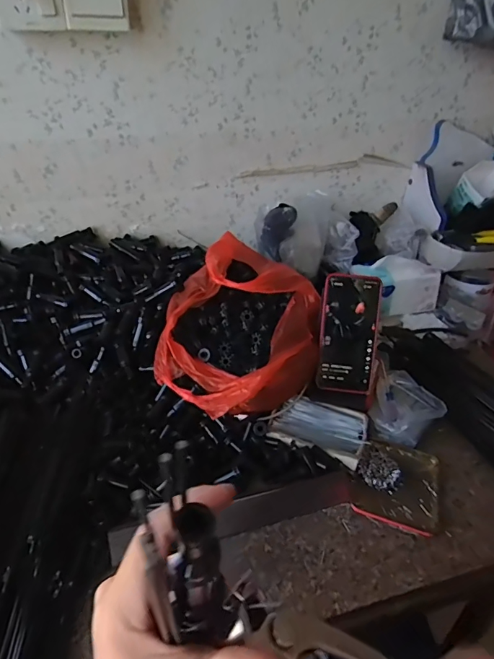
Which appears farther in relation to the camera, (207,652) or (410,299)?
(410,299)

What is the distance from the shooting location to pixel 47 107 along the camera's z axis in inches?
26.73

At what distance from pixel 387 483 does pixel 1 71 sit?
31.43 inches

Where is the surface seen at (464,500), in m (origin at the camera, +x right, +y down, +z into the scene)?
(0.276, 0.217, 0.551)

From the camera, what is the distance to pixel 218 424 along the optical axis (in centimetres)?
58.3

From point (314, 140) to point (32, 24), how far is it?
499 millimetres

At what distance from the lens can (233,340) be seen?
0.613 metres

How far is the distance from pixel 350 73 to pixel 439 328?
50.0 cm

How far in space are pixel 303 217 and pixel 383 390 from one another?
345 millimetres

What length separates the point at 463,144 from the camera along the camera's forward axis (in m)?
0.931

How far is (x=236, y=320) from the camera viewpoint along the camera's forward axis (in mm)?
629

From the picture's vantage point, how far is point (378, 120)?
86.9 centimetres

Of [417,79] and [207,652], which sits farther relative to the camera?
[417,79]

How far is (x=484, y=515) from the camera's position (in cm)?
53.4

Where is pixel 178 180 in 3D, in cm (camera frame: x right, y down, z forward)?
(-12.9, -27.9, 80.5)

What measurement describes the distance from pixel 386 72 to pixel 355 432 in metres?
0.670

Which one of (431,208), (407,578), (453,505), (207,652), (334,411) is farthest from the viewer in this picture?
(431,208)

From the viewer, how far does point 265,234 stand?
81.3 cm

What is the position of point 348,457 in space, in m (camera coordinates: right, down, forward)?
(0.131, 0.166, 0.559)

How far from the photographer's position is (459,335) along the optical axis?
0.827 metres

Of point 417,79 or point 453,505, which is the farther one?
point 417,79

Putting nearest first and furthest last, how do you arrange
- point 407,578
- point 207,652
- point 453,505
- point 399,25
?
1. point 207,652
2. point 407,578
3. point 453,505
4. point 399,25

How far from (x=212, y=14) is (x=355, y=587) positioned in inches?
32.04
